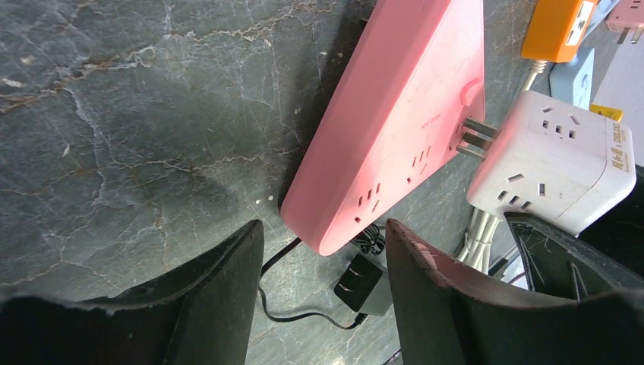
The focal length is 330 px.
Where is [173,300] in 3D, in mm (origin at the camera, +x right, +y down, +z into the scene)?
(-29, 22, 62)

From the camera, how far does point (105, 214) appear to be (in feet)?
0.38

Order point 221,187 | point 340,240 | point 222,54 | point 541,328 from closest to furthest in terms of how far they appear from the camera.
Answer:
point 541,328
point 222,54
point 221,187
point 340,240

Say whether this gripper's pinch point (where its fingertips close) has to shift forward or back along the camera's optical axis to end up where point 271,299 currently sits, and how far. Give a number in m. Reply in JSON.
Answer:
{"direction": "forward", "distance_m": 0.050}

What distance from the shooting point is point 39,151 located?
96 mm

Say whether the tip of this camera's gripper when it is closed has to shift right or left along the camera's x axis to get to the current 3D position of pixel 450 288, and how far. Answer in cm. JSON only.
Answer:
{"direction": "right", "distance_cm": 2.9}

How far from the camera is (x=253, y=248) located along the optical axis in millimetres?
125

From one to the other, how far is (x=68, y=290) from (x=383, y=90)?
139mm

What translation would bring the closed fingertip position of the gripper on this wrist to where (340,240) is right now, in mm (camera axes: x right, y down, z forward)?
(9, 10, 17)

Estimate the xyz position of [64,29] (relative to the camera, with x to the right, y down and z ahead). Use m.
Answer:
(-0.072, -0.042, 0.089)

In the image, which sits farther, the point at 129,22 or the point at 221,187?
the point at 221,187

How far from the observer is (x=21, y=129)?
0.300 feet

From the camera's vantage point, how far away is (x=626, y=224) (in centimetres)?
21.1

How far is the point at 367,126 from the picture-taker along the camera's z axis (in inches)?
5.31

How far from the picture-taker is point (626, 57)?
580mm

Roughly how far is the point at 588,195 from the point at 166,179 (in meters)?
0.19

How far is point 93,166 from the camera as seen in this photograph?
4.21 inches

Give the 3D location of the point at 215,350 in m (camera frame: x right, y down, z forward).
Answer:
(-0.028, 0.042, 0.083)

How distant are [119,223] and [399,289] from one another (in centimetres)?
10.5

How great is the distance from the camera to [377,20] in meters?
0.13

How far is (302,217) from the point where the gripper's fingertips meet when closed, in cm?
1.2

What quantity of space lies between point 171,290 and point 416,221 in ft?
0.82

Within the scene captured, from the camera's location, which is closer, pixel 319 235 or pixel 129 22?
pixel 129 22

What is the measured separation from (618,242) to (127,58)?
28.5cm

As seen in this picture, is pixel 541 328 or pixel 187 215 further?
pixel 187 215

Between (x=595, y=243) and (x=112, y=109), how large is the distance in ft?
0.93

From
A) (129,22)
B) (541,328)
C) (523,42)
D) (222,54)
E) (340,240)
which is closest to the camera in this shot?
(541,328)
